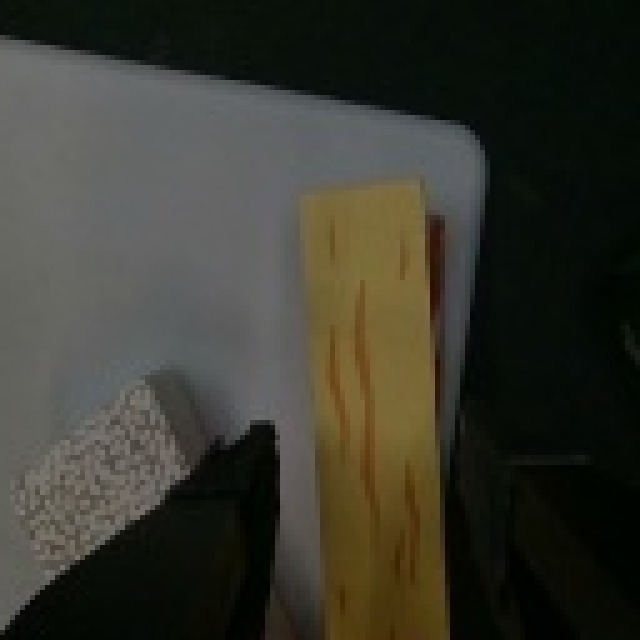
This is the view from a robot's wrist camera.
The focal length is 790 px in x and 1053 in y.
### What's nearer the camera in this picture, point (422, 422) or point (497, 212)?
I'd say point (422, 422).

### What's nearer the camera in this picture, point (417, 487) or point (327, 167)?
I'd say point (417, 487).

### Estimate the true distance between point (417, 487) and point (627, 97).
They're about 87 mm apart.

